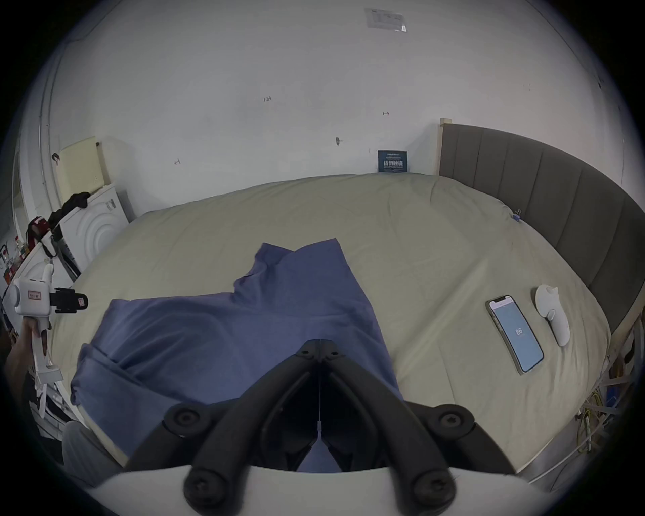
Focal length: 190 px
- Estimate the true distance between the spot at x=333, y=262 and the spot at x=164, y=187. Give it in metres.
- About 1.324 metres
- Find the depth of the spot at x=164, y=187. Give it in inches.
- About 36.9 inches
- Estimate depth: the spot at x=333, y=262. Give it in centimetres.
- About 34.0 centimetres
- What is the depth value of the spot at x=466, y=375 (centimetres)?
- About 16.6 centimetres
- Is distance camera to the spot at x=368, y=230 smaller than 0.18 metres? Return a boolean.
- False
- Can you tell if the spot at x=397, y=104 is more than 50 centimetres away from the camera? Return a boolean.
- True
